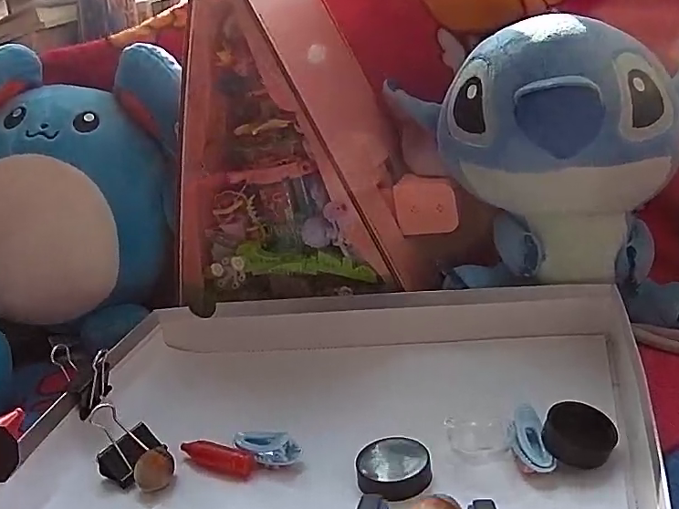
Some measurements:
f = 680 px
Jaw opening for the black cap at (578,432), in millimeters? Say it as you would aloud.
Thirty-four millimetres.
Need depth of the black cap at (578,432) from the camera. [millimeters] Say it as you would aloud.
Two hundred ninety-four millimetres.
